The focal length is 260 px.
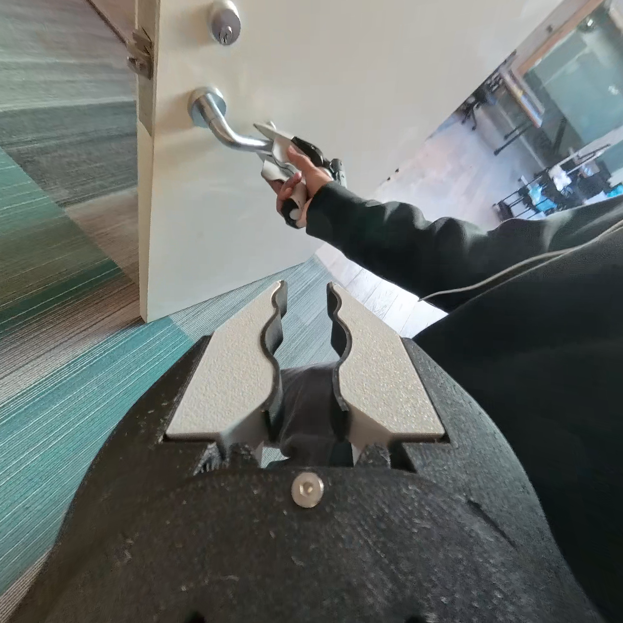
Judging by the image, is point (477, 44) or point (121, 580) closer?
point (121, 580)

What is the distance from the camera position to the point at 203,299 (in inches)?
46.66

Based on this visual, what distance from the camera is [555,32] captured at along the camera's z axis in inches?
160.19

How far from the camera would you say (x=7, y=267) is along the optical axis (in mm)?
898

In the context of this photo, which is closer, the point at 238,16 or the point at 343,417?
the point at 343,417

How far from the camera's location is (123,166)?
1237 millimetres

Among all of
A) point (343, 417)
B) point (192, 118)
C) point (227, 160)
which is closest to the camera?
point (343, 417)

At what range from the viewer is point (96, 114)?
49.52 inches

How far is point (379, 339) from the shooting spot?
0.09 m

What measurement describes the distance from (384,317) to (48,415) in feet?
5.47

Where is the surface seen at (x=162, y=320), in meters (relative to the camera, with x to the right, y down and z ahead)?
(-0.621, 0.037, 1.086)

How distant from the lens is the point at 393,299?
6.252 feet

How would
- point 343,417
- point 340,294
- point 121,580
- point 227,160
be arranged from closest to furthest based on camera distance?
point 121,580
point 343,417
point 340,294
point 227,160

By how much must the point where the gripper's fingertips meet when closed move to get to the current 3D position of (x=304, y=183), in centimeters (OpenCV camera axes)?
(-1.2, -19.0, 26.5)

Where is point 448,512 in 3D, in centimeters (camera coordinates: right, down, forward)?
(2.5, 3.6, 4.7)

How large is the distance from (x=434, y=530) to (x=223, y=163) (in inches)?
23.96

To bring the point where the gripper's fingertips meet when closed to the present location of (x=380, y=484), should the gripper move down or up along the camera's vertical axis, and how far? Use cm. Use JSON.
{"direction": "down", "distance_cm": 4.8}

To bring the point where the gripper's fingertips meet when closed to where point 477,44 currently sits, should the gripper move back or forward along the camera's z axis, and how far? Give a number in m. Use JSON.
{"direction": "forward", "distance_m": 0.458}

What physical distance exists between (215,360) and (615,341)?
0.909 feet

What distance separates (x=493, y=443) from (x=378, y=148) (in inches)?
36.15

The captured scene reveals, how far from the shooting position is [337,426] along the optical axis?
0.08 m

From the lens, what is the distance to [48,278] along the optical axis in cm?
94.4

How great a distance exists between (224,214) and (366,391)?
702 mm

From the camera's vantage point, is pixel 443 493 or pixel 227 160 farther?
pixel 227 160

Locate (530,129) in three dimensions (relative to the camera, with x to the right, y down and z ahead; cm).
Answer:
(412.3, -342.1, 491.7)

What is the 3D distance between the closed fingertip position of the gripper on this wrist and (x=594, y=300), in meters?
0.24

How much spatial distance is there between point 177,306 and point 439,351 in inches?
41.31
